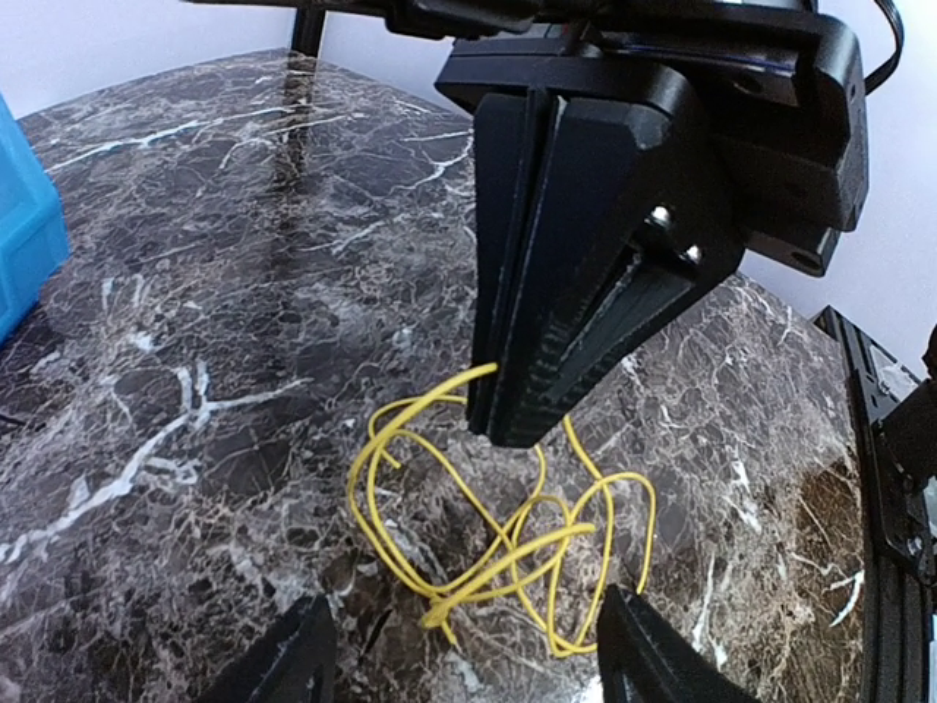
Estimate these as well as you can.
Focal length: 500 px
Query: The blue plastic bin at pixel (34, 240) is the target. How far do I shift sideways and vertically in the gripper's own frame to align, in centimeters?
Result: The gripper should go 17.5 cm to the left and 6.8 cm up.
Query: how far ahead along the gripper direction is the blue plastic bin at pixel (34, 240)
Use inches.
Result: 3.6 in forward.
